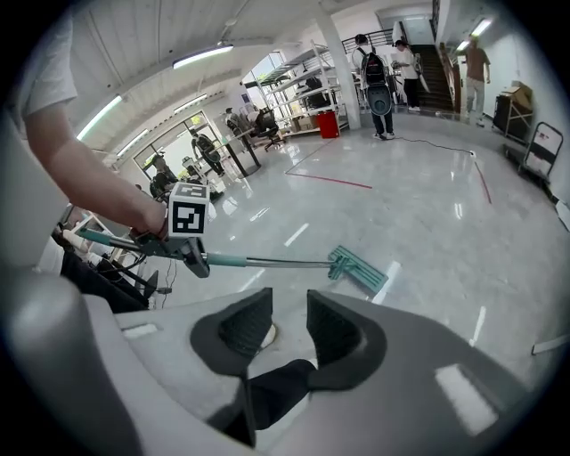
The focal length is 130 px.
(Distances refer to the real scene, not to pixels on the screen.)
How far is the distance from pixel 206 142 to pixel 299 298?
3.488 metres

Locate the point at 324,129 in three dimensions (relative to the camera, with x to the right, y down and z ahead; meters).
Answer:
(0.665, -1.764, 2.079)

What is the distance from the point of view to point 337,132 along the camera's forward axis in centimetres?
203.7

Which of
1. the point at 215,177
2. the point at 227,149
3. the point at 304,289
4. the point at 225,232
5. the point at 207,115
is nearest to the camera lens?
the point at 304,289

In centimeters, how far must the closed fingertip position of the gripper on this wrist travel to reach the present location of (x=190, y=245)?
21.4

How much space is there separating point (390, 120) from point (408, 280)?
2.277 m

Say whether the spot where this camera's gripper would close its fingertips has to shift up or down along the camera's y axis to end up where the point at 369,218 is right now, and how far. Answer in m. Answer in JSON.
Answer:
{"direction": "up", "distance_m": 0.111}

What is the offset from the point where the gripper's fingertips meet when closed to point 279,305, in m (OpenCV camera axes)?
(-0.042, 0.394, 0.599)

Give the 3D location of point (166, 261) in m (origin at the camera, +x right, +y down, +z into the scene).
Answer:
(-1.695, 0.480, 1.467)

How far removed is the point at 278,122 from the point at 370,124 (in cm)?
227.7

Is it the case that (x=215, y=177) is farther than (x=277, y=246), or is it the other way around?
(x=215, y=177)

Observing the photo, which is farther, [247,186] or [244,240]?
[247,186]

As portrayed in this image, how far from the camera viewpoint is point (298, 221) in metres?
1.078

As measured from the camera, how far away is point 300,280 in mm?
760

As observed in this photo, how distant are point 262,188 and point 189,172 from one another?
4062 mm

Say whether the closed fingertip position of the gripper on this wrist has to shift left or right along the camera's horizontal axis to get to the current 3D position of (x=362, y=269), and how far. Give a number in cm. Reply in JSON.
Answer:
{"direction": "right", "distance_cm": 38.5}

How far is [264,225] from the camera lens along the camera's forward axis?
1.203 metres

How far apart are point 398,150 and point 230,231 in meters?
2.238

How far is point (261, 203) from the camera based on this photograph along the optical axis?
146.9cm

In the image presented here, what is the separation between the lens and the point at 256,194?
166.4cm

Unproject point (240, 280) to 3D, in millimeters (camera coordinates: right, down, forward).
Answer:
(-349, 388, 914)

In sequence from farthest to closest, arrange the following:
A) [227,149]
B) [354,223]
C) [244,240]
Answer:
[227,149], [244,240], [354,223]

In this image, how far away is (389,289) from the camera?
53.7 cm

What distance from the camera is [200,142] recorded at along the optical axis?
95.35 inches

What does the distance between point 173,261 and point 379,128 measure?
3.488 meters

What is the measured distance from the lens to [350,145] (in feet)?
5.617

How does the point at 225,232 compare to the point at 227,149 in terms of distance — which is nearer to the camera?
the point at 225,232
